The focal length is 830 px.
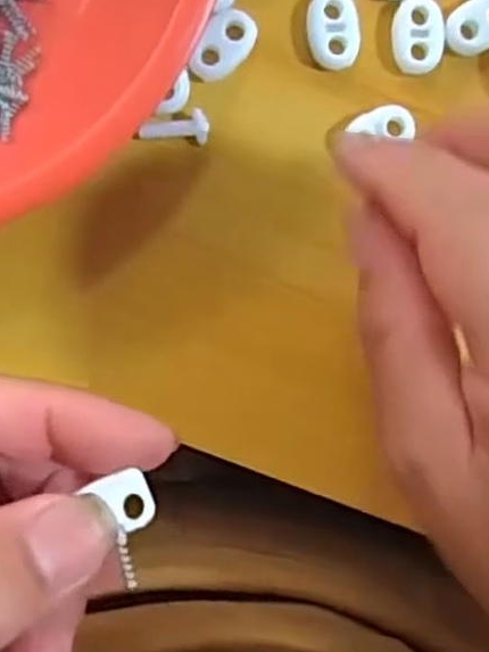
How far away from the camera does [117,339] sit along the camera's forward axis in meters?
0.250

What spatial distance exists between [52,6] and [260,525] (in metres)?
0.192

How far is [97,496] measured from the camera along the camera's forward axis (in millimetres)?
170

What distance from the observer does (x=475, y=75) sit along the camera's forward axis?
247 millimetres

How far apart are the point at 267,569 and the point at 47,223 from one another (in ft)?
0.440

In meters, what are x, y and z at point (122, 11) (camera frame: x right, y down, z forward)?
(-0.034, -0.088, 0.231)

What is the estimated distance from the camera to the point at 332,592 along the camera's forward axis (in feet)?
0.904

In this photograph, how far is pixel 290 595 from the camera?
0.273 meters

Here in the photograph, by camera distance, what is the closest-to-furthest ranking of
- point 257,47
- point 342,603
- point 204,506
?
1. point 257,47
2. point 342,603
3. point 204,506

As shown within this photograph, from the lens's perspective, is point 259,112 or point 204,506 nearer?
point 259,112

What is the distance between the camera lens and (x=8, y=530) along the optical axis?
15.7 cm

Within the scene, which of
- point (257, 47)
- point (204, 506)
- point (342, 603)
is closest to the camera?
point (257, 47)

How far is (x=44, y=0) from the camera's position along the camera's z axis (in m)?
0.237

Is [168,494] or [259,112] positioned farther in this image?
[168,494]

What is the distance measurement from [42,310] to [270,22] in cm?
10.9

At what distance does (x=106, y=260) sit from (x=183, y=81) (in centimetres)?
5.7

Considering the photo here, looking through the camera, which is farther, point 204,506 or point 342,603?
point 204,506

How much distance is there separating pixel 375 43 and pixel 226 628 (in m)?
0.182

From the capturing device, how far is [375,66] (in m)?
0.246

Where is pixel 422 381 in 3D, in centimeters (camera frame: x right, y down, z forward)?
(3.8, 1.2, 17.5)

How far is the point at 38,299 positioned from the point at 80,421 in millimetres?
89

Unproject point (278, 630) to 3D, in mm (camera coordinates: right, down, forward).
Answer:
(11, 93, 260)

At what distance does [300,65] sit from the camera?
24.6 centimetres
